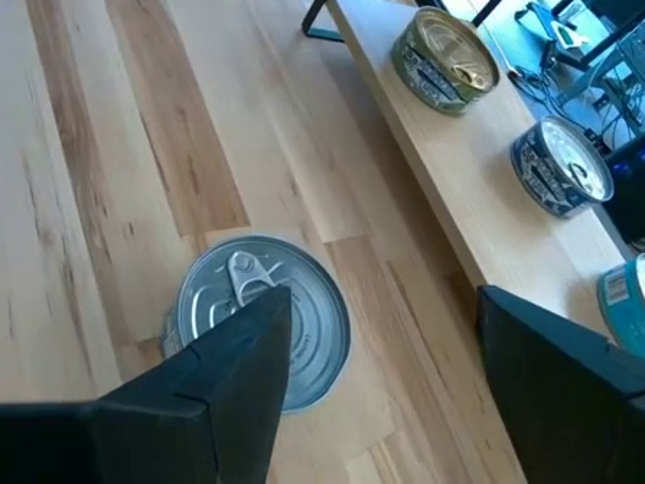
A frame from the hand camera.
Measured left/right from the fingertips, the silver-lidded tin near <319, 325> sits 2.4 centimeters left.
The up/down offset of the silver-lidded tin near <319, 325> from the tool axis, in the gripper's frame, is 7.2 centimeters down.
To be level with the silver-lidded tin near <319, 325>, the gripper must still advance 10.3 centimeters.
